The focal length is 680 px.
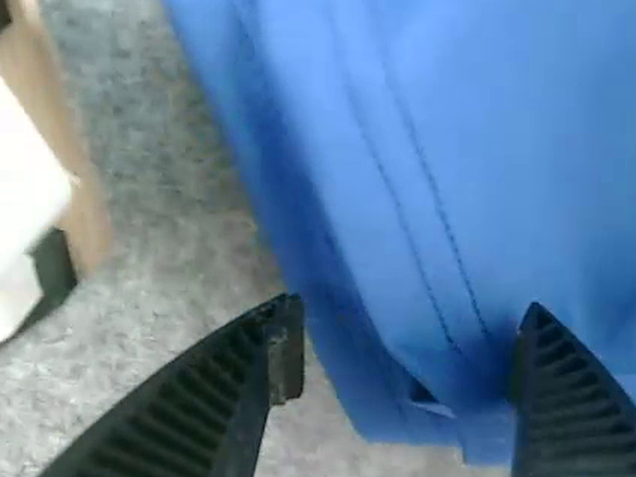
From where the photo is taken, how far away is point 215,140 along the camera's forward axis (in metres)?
0.13

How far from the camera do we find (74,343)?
0.496ft

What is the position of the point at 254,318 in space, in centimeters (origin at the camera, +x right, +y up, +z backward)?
(-1.1, -1.4, -11.9)

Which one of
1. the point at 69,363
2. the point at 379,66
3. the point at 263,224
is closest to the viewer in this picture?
the point at 379,66

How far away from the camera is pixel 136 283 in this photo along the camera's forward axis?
144 millimetres

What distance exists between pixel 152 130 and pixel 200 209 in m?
0.02

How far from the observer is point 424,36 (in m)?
0.11

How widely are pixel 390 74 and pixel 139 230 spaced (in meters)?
0.06

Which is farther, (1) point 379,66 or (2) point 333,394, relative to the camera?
(2) point 333,394

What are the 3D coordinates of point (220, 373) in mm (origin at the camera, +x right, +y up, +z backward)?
(-15, -21, -106)

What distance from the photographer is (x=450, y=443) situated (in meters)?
0.14

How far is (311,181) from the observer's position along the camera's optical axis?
0.375ft

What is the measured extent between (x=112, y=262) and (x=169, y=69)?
4.3 centimetres

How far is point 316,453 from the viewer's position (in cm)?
16.3

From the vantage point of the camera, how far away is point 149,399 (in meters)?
0.10

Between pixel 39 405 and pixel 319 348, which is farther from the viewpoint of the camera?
pixel 39 405

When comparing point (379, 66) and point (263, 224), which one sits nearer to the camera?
point (379, 66)

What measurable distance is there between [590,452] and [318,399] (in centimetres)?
7.8

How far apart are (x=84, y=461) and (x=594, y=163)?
93mm

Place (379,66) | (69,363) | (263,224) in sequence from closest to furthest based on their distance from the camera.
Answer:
(379,66) < (263,224) < (69,363)

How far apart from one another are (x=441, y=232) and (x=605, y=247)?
33 mm

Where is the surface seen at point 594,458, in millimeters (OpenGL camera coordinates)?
(35, -28, -85)

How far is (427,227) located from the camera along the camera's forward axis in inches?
4.58
